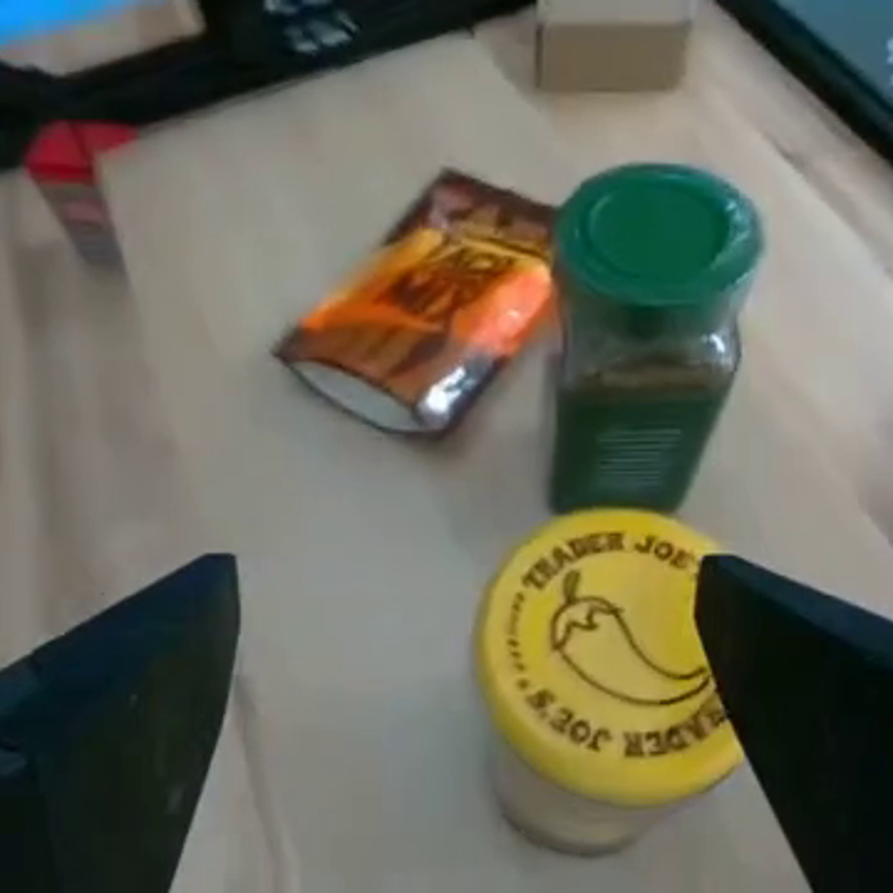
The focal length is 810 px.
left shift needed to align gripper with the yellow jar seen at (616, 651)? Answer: No
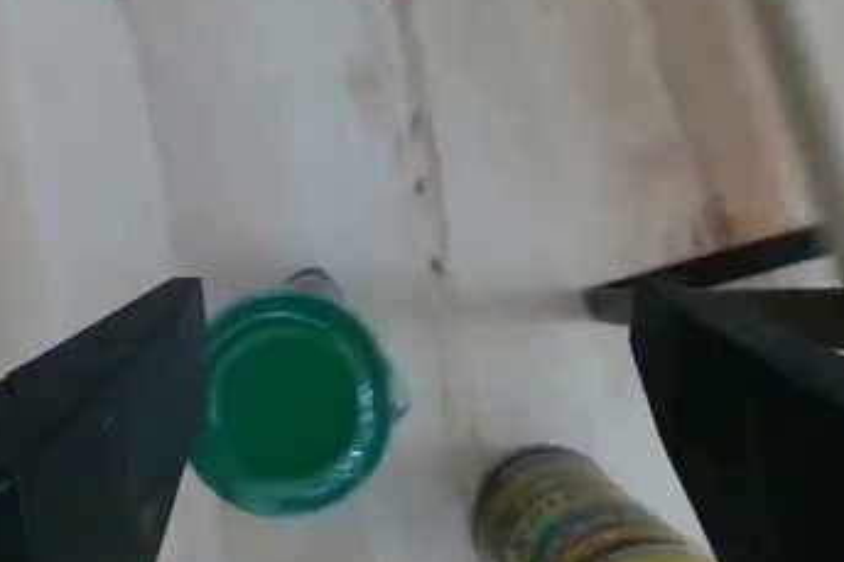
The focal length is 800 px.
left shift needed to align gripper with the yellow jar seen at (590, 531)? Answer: No
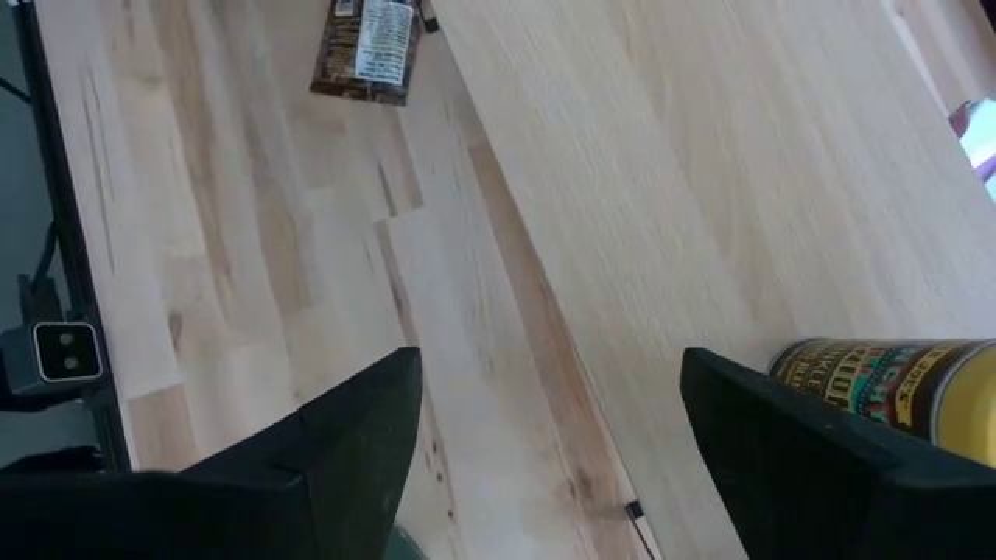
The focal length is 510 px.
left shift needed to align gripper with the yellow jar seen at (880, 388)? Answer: No
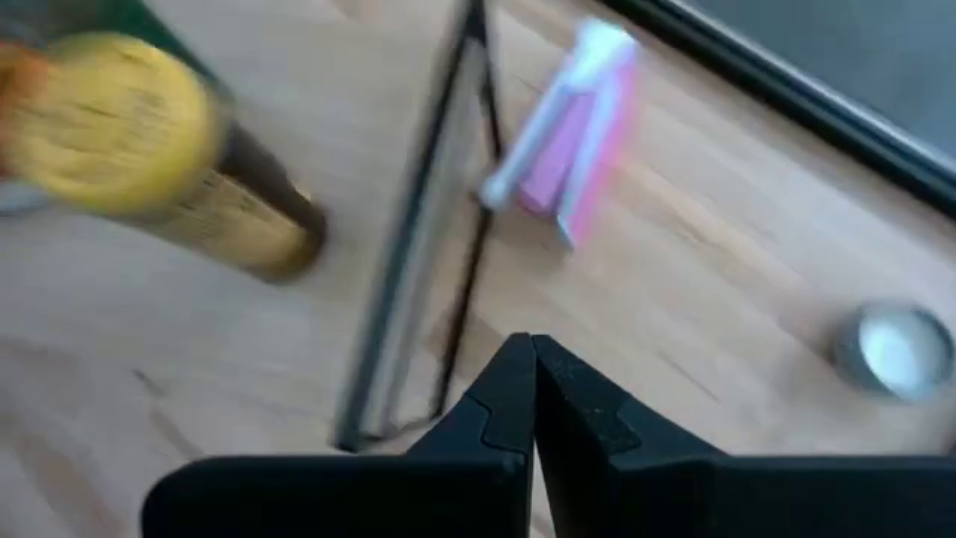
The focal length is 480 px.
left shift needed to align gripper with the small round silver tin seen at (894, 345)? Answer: No
